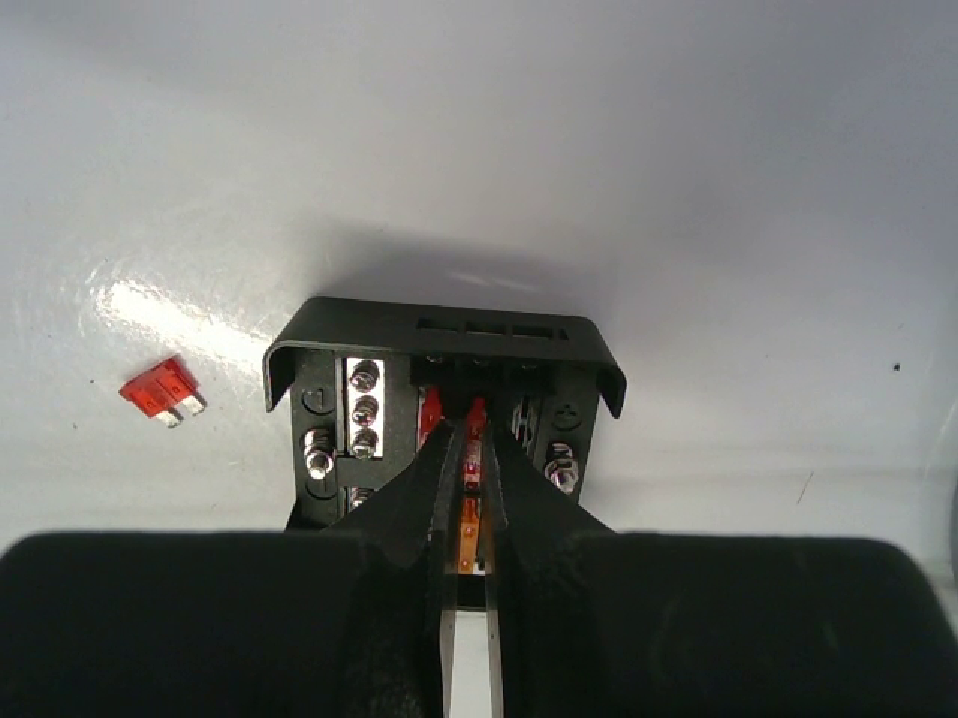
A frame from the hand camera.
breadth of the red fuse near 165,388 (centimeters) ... 2
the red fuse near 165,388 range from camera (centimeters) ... 18
